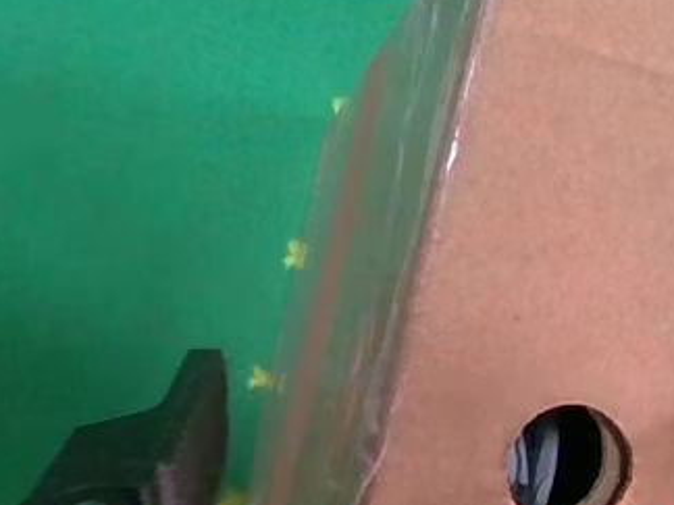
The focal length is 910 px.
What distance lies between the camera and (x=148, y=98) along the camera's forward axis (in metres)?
0.379

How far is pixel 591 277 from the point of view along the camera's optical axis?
5.03 inches

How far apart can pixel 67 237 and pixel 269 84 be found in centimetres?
10.2

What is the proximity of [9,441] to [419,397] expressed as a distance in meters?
0.290

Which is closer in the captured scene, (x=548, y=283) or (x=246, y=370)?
(x=548, y=283)

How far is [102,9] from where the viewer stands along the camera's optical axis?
0.380 metres

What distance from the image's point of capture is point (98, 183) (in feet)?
1.237

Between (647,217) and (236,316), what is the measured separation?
0.264m

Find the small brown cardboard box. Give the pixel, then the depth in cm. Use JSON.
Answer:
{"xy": [523, 358], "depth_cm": 12.6}

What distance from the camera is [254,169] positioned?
0.380m

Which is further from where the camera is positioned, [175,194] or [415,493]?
[175,194]

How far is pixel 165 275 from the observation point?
37.6 centimetres

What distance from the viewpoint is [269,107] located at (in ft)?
1.250

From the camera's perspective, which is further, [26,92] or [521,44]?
[26,92]

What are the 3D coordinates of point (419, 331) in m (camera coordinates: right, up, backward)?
(0.011, -0.011, -0.124)

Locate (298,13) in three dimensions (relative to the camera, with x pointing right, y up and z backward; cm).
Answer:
(-1.5, 9.6, -38.3)

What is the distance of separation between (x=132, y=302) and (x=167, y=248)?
0.026 metres

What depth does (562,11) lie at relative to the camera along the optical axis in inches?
5.03
